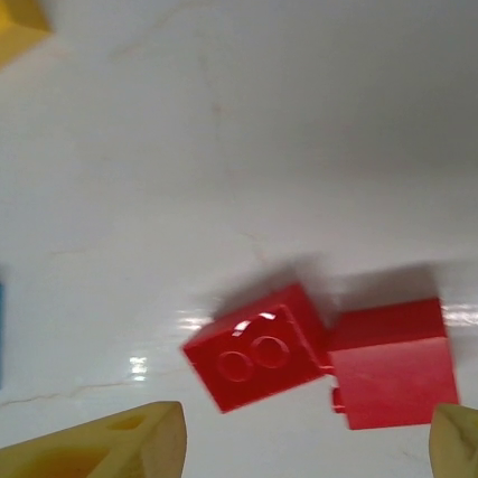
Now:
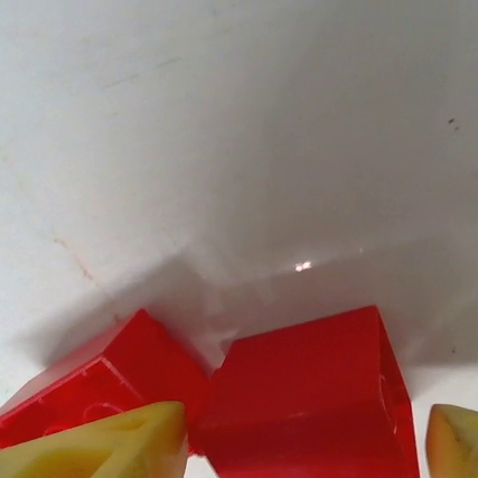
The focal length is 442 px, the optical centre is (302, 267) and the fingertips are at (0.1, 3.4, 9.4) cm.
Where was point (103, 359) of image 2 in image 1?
[282, 305]
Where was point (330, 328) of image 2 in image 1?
[410, 307]
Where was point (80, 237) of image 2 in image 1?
[261, 235]
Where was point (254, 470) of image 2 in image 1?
[357, 385]
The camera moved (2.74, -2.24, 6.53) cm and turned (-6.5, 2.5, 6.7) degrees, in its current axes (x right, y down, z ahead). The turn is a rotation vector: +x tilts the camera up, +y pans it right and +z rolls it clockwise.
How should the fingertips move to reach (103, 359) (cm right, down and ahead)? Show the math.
Same point in image 1: (282, 305)
Lens distortion: small
Corrected for the turn = (282, 305) rotated by (6.5, -2.5, -6.7) degrees = (264, 258)
Parallax in x = 264 - 103 = 161 px
Pixels from centre = 264 - 302 = -38 px
Depth = (focal length * move right - pixels from centre * move ahead) / parallax = (442 * 2.74 - (-38) * 6.53) / 161 = (1211.08 - (-248.14)) / 161 = 1459.22 / 161 = 9.1 cm
Right of the camera = (x - centre x) * depth / focal length = (103 - 302) * 9.1 / 442 = -4.1 cm
Down from the camera = (y - centre y) * depth / focal length = (359 - 267) * 9.1 / 442 = 1.9 cm
Offset = (right, down, depth) - fingertips = (-4.1, 1.9, 9.1) - (0.1, 3.4, 9.4) = (-4.2, -1.5, -0.3) cm
Between the fingers? maybe
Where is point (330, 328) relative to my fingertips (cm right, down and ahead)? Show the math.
Same point in image 1: (410, 307)
Lens distortion: small
Corrected for the turn = (410, 307) rotated by (6.5, -2.5, -6.7) degrees = (391, 245)
Parallax in y = 245 - 328 = -83 px
Pixels from centre = 245 - 267 = -22 px
Depth = (focal length * move down - pixels from centre * move ahead) / parallax = (442 * (-2.24) - (-22) * 6.53) / (-83) = (-990.08 - (-143.66)) / (-83) = -846.42 / (-83) = 10.2 cm
Right of the camera = (x - centre x) * depth / focal length = (330 - 302) * 10.2 / 442 = 0.6 cm
Down from the camera = (y - centre y) * depth / focal length = (328 - 267) * 10.2 / 442 = 1.4 cm
Offset = (right, down, depth) - fingertips = (0.6, 1.4, 10.2) - (0.1, 3.4, 9.4) = (0.5, -2.0, 0.8) cm
Between the fingers? no
